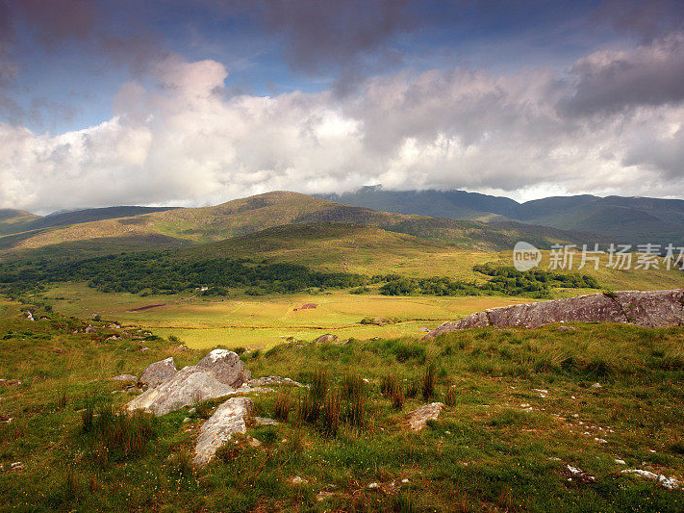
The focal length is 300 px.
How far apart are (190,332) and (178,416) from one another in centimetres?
5849

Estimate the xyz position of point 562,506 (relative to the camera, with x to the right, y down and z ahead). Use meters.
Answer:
(4.09, 4.67, 5.61)

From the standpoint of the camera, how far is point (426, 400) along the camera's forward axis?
1172cm

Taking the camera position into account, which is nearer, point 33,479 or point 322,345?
point 33,479

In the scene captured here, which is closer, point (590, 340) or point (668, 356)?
point (668, 356)

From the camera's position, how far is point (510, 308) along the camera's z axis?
27.7 meters

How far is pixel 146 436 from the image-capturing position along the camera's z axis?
8.37 metres

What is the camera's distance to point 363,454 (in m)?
7.76

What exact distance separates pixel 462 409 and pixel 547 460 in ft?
11.6

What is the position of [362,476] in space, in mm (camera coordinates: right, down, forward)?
(466, 5149, 7022)

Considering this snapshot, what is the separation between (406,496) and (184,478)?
4.92 meters

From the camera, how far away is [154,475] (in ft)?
22.7

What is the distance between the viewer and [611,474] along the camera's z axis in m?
6.48

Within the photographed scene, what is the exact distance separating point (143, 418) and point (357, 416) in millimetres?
6484

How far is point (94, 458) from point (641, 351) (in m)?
20.7

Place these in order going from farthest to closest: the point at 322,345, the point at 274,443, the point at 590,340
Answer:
1. the point at 322,345
2. the point at 590,340
3. the point at 274,443

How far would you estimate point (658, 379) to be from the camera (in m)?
11.5

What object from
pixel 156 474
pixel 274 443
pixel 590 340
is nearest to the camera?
pixel 156 474

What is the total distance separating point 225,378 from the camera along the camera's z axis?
15.0m

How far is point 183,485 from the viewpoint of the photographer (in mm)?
6651

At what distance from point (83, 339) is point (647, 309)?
47596 mm

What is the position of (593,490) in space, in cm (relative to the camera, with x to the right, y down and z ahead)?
(494, 463, 596)

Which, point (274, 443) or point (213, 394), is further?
point (213, 394)
